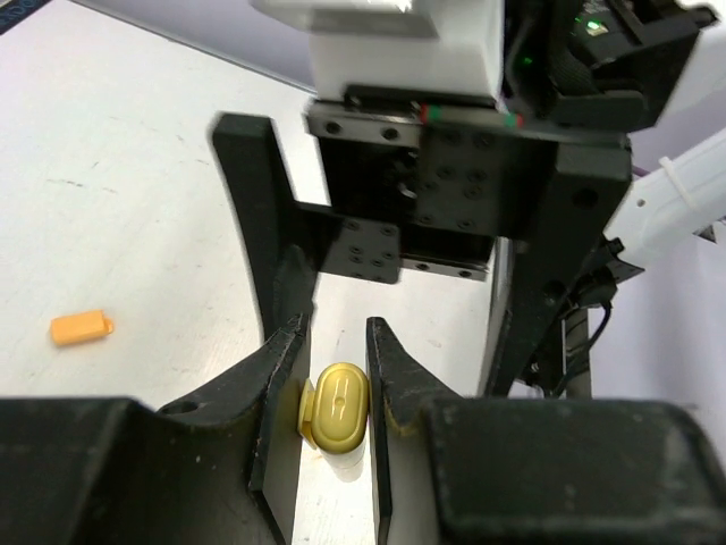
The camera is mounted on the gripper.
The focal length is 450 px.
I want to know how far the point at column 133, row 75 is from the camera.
Its depth is about 55.8 cm.
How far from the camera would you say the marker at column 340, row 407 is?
11.2 cm.
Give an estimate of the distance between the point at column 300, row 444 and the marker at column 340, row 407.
Looks like 2.5 cm.
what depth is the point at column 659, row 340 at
Close to 55.8 cm.
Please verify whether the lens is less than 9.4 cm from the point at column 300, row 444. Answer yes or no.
no
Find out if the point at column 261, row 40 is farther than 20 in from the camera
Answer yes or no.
yes
